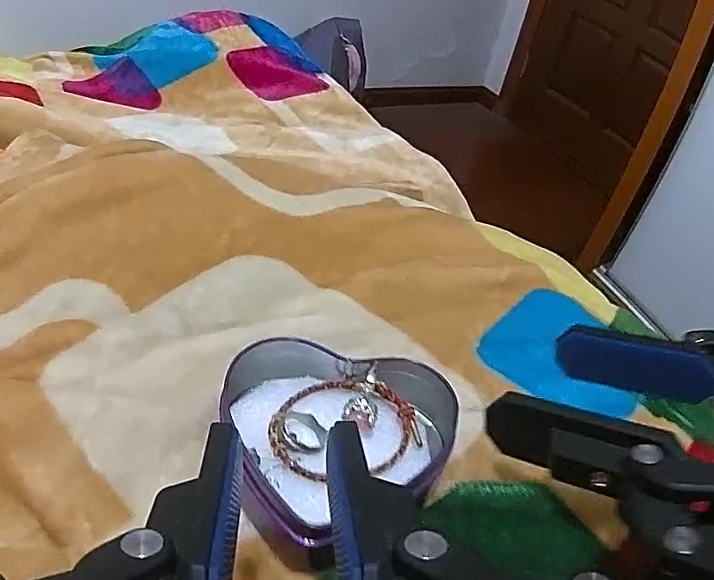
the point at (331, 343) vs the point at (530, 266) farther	point at (530, 266)
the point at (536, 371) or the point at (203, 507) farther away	point at (536, 371)
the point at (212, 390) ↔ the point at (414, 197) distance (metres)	0.377
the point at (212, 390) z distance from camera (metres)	0.248
